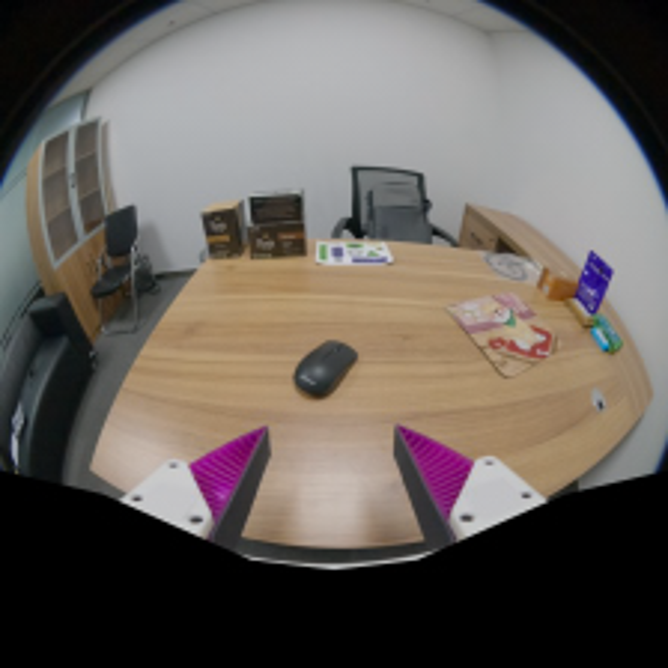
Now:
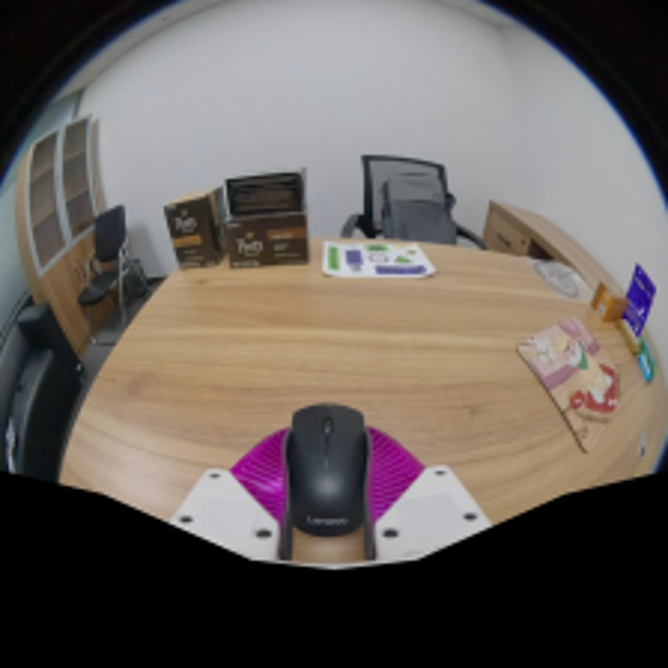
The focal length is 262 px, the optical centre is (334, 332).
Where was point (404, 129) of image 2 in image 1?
[390, 141]
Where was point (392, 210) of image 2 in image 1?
[375, 214]
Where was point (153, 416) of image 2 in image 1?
[207, 343]
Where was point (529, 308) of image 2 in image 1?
[466, 285]
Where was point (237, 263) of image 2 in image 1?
[255, 255]
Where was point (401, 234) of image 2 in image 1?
[382, 234]
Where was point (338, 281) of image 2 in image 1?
[326, 267]
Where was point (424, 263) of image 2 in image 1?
[387, 255]
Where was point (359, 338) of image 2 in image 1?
[337, 299]
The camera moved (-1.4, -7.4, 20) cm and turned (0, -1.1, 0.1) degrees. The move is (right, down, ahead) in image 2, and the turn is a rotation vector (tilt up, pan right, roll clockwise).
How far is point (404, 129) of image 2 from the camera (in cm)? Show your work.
In image 1: (390, 141)
Lens distortion: too large to triangulate
Depth ≈ 110.3 cm
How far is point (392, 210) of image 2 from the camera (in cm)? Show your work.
In image 1: (375, 214)
Lens distortion: too large to triangulate
Depth ≈ 98.2 cm
